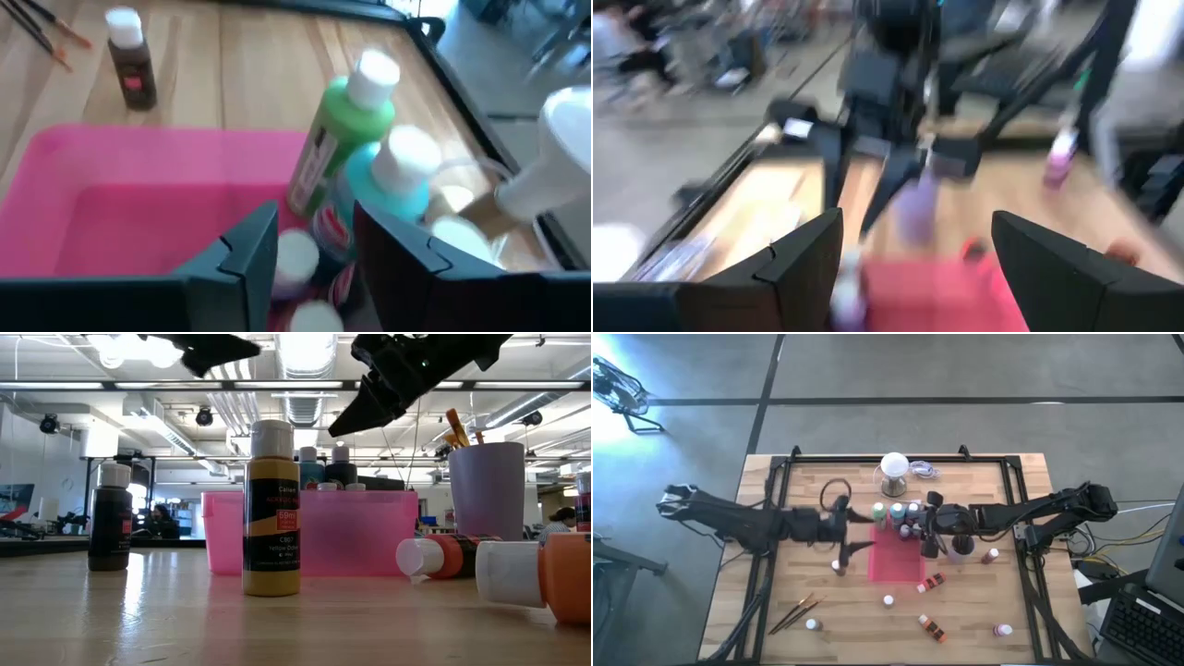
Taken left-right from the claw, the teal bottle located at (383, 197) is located 3 centimeters to the right.
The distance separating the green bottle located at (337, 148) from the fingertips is 10 centimeters.
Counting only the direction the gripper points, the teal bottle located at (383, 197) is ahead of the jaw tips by 4 centimeters.
